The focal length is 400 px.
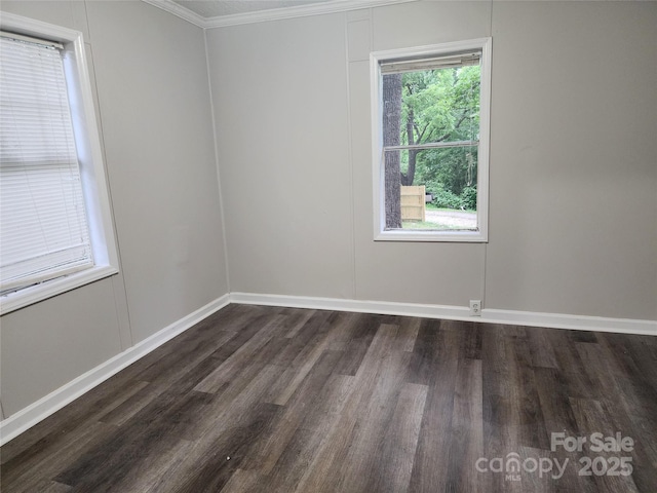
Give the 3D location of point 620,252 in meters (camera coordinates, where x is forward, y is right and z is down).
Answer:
(3.06, 2.23, 0.04)

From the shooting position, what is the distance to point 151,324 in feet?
10.4

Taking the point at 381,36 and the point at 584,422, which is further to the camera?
the point at 381,36

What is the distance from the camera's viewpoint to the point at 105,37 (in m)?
2.71

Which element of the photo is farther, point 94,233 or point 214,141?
point 214,141

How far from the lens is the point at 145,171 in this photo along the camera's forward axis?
308 centimetres

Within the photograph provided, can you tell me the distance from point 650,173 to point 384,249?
2.05 metres

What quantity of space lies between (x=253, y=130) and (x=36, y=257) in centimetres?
209

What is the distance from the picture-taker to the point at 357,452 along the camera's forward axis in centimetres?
199

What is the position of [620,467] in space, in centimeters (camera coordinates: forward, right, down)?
(183, 134, 101)

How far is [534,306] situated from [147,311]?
3121 mm

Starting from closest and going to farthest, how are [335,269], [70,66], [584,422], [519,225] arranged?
[584,422] < [70,66] < [519,225] < [335,269]

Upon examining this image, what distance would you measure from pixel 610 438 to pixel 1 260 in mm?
3374

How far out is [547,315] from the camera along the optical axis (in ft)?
10.8

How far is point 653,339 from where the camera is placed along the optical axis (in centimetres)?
300

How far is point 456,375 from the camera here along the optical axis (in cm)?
264

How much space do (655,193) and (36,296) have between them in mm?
4187

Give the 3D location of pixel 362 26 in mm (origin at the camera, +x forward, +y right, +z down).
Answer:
(3326, 286, -1829)

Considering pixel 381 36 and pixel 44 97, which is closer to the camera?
pixel 44 97

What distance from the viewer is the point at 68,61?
8.30 ft

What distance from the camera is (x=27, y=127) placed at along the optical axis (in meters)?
2.34

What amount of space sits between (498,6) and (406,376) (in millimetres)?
2782

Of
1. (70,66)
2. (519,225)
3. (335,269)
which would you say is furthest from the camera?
(335,269)
